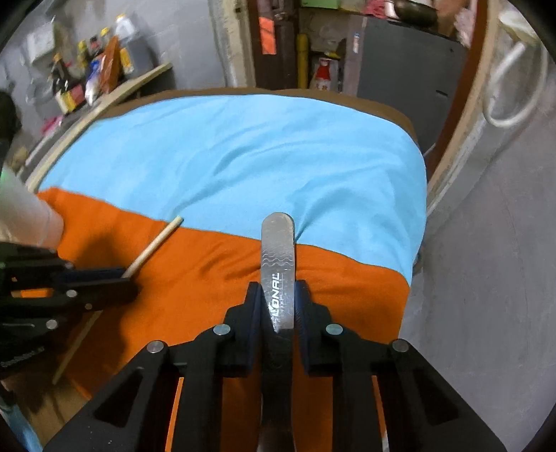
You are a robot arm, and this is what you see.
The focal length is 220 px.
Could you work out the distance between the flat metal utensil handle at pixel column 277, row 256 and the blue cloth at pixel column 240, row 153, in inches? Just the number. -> 3.7
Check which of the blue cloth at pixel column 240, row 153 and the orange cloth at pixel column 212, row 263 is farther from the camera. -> blue cloth
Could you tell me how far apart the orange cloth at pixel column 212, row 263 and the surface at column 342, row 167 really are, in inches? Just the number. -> 4.5
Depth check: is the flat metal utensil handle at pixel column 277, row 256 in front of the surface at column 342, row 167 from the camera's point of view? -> yes
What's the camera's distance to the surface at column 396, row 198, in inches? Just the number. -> 5.7
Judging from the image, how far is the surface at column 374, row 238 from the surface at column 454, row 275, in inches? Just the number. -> 29.5
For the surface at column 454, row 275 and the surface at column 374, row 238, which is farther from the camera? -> surface at column 454, row 275
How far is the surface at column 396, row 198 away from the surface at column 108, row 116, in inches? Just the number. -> 16.9
